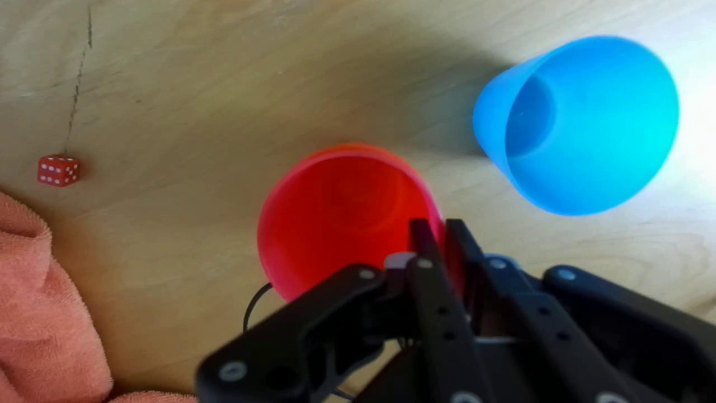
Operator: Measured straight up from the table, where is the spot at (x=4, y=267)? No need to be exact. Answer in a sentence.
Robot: Its height is 0.04 m.
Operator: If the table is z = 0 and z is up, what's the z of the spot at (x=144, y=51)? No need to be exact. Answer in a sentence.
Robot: Its height is 0.00 m.
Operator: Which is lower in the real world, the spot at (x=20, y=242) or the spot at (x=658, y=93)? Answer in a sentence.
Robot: The spot at (x=20, y=242) is lower.
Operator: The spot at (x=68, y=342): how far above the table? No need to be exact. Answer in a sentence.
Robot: Its height is 0.03 m.
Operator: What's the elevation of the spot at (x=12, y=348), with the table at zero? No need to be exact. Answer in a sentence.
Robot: It's 0.03 m up.
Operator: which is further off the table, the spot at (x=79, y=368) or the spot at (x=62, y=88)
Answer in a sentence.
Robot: It's the spot at (x=79, y=368).
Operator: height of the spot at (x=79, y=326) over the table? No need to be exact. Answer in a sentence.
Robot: Its height is 0.02 m.
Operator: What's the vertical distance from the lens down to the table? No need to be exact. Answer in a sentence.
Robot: It's 0.26 m up.
